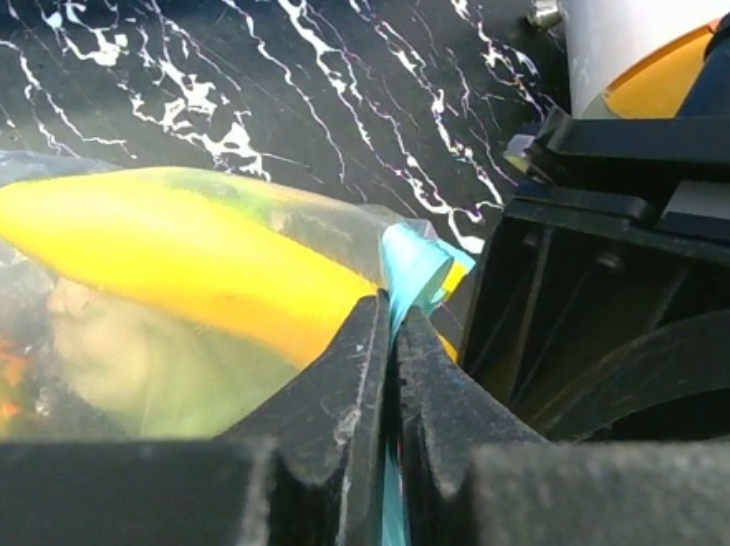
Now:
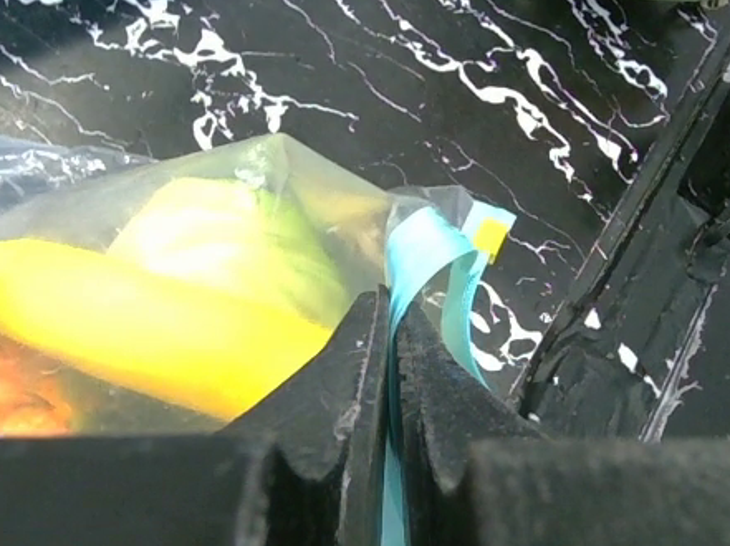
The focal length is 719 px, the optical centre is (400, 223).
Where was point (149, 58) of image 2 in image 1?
[179, 138]
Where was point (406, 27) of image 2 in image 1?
[412, 163]
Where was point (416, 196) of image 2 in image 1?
hidden
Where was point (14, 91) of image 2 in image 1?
[48, 140]
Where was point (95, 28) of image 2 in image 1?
[137, 98]
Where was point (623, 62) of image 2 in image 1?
hidden
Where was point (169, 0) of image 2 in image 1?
[211, 88]
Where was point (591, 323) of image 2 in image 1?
hidden
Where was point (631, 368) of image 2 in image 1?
hidden
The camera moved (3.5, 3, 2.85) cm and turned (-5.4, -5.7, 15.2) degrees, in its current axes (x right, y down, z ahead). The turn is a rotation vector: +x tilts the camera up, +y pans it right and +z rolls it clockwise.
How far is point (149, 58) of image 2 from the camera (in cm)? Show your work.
In image 1: (179, 138)
Lens distortion: small
Without the rotation = (179, 138) rotated by (5.4, 5.7, -15.2) degrees = (229, 123)
Disparity in x = 229 - 149 = 80 px
Pixels from centre = 229 - 400 = -171 px
Depth = (focal length * move right - pixels from centre * move ahead) / disparity = (719 * 3.5 - (-171) * 2.85) / 80 = (2516.5 - (-487.35)) / 80 = 3003.85 / 80 = 37.5 cm
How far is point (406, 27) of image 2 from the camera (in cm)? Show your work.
In image 1: (412, 163)
Lens distortion: small
Without the rotation = (412, 163) rotated by (5.4, 5.7, -15.2) degrees = (458, 84)
Disparity in y = 84 - 27 = 57 px
Pixels from centre = 84 - 223 = -139 px
Depth = (focal length * move down - pixels from centre * move ahead) / disparity = (719 * 3 - (-139) * 2.85) / 57 = (2157 - (-396.15)) / 57 = 2553.15 / 57 = 44.8 cm
